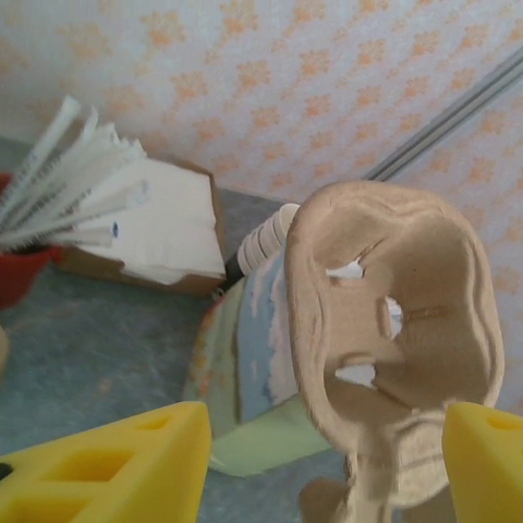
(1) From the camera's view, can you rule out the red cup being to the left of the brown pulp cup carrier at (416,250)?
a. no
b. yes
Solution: a
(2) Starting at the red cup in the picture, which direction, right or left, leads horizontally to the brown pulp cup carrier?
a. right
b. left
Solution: a
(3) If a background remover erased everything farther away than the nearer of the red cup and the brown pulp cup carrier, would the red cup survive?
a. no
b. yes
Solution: a
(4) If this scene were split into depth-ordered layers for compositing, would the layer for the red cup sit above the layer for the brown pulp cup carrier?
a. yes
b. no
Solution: b
